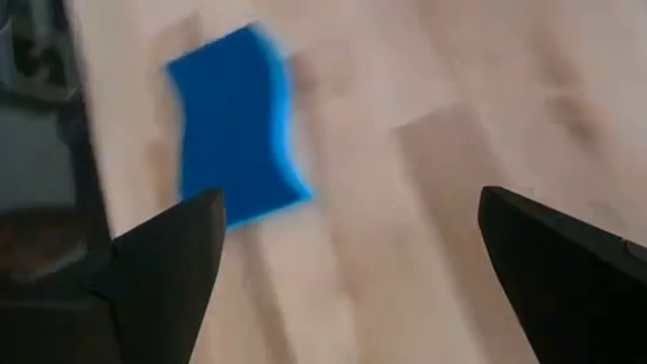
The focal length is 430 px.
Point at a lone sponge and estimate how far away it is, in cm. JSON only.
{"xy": [234, 130], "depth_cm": 23.9}
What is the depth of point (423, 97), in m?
0.22
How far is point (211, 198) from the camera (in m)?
0.10
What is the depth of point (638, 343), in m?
0.06
